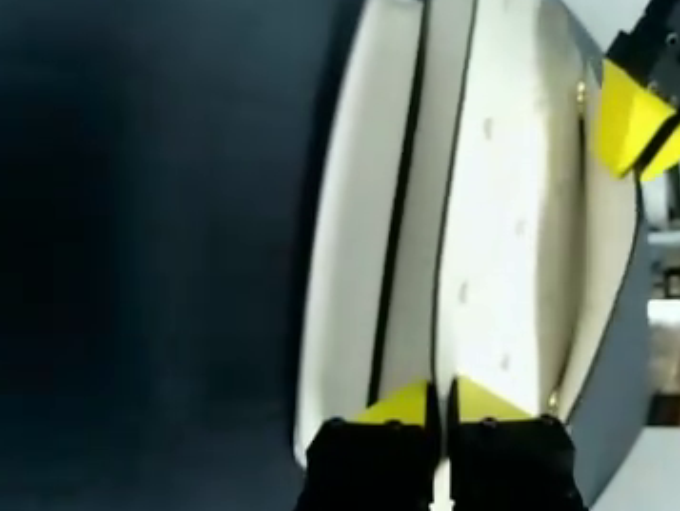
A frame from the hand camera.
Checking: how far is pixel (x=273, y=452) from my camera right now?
Estimated at 132 millimetres.
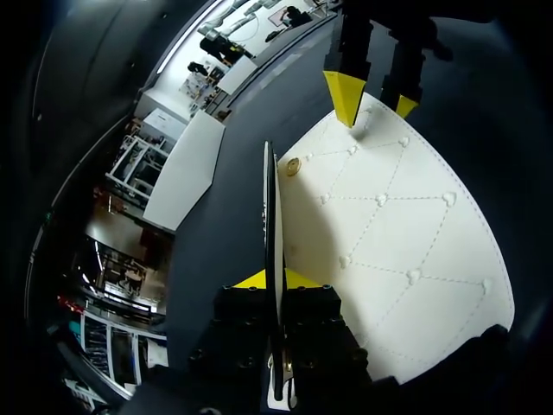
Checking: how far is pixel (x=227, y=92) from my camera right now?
Estimated at 1223 millimetres.
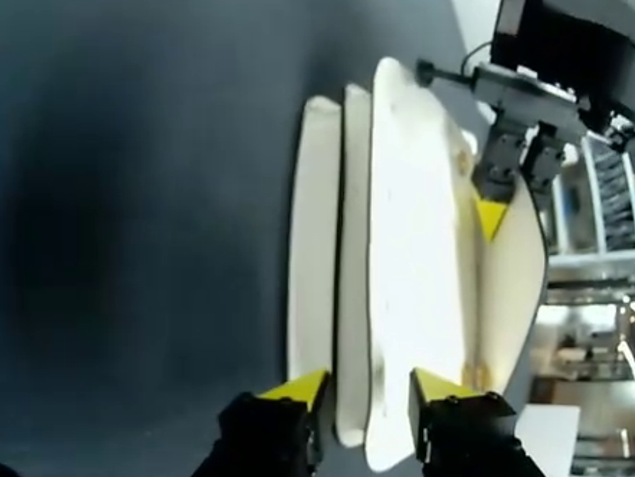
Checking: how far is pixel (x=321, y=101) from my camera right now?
Estimated at 176 millimetres.
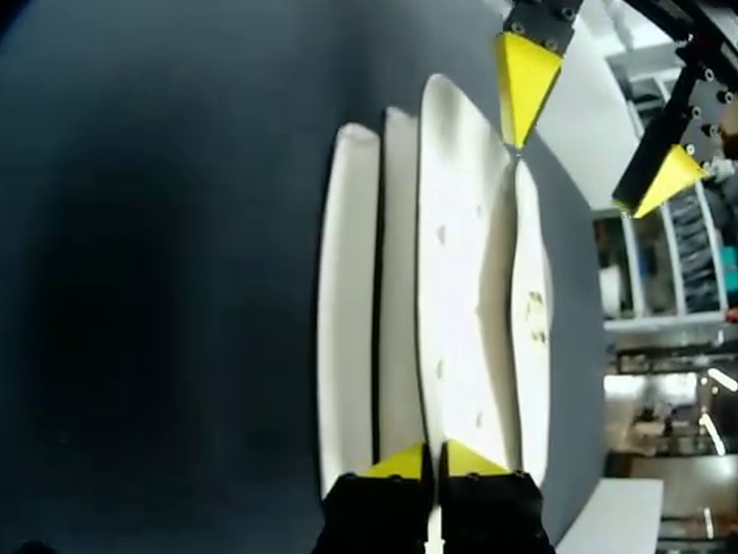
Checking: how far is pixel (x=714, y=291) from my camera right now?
Estimated at 1282 millimetres.
